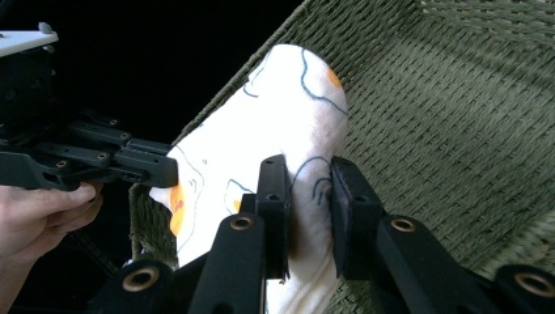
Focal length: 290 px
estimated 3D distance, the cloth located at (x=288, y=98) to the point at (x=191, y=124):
19 cm.
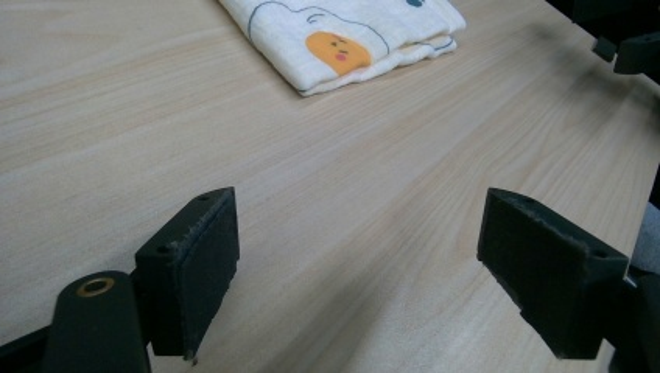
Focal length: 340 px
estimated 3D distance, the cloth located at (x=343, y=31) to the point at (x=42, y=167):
15 cm.
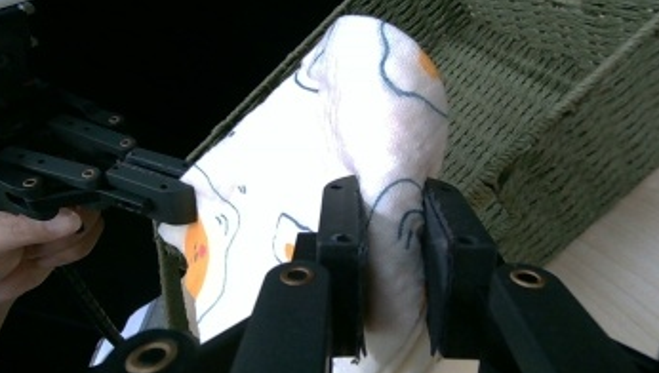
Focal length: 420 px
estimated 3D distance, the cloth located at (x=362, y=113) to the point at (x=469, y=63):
34 cm.
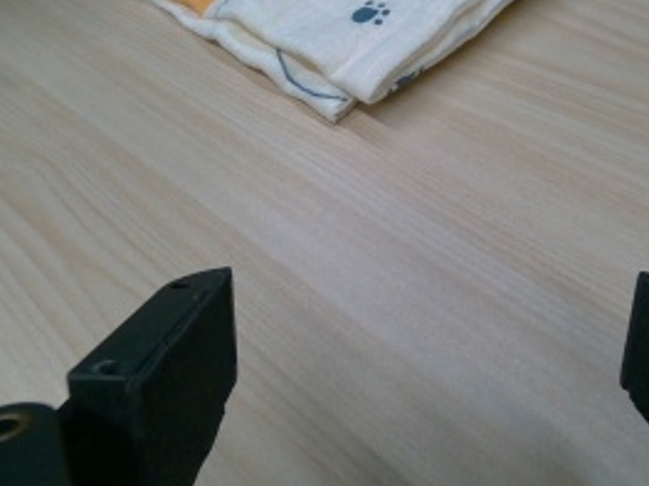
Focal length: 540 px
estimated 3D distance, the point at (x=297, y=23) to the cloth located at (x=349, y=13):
2 cm.
